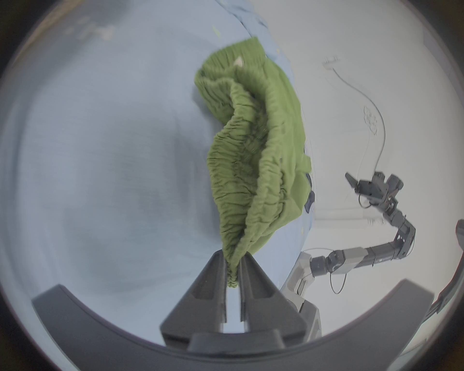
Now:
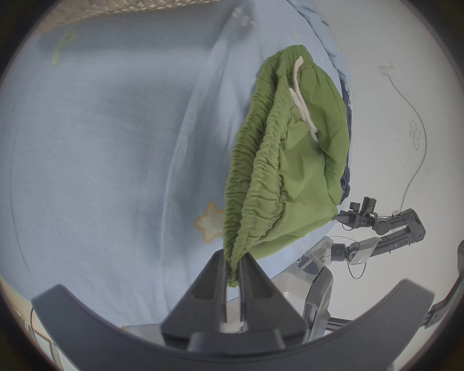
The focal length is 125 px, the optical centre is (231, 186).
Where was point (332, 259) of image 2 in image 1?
[314, 275]
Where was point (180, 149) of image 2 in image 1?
moved
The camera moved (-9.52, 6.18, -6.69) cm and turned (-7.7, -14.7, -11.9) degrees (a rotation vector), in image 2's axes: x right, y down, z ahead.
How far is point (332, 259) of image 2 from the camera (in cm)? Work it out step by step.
Same point in image 1: (314, 275)
Lens distortion: too large to triangulate
Depth by eye ≈ 41.3 cm
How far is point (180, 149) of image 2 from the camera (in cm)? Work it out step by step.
Same point in image 1: it moved, so can't triangulate
Depth by eye ≈ 8.4 cm
